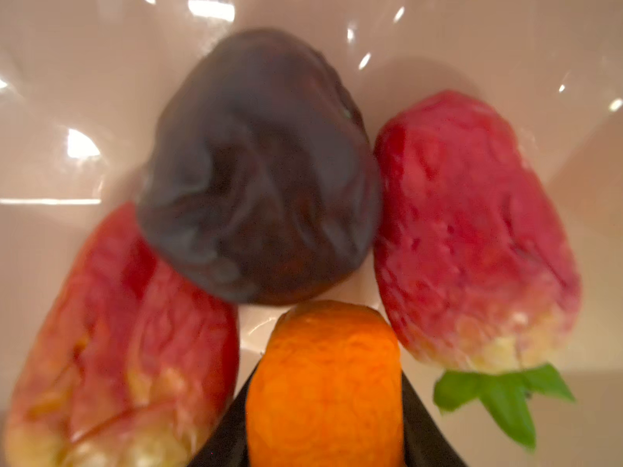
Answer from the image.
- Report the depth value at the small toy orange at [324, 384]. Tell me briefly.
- Close to 5.7 cm.
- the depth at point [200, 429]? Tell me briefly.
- Roughly 7.0 cm.
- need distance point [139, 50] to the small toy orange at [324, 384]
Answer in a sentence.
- They're about 9.1 cm apart.
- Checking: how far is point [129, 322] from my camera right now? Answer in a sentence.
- It's 7.0 cm away.
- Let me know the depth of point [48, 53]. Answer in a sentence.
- I'd say 7.2 cm.
